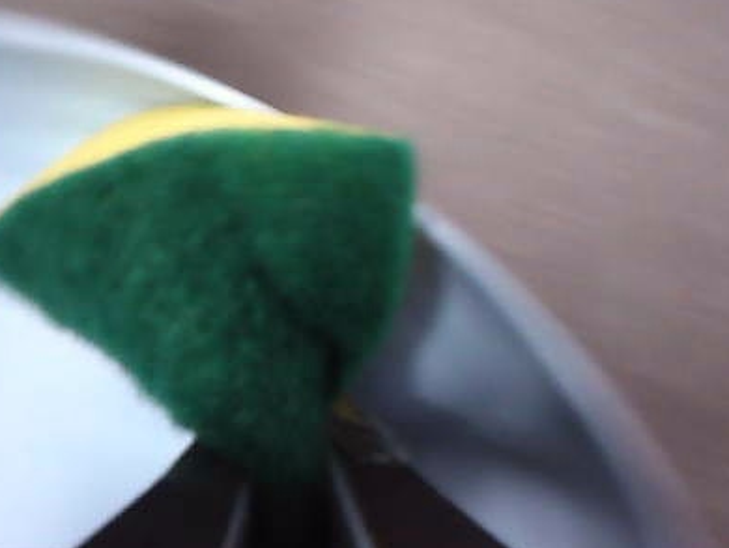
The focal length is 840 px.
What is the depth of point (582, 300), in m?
0.291
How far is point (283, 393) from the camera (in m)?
0.103
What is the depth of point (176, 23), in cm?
34.0
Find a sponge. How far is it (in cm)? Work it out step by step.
Pixel: (225, 247)
Opposite edges: (131, 373), (329, 124)
Apparent span = sqrt((329 - 131)^2 + (373 - 124)^2) = 318 px
Real span: about 4.1 cm
Distance = focal length * real span / apparent span = 840 * 4.1 / 318 = 10.8 cm
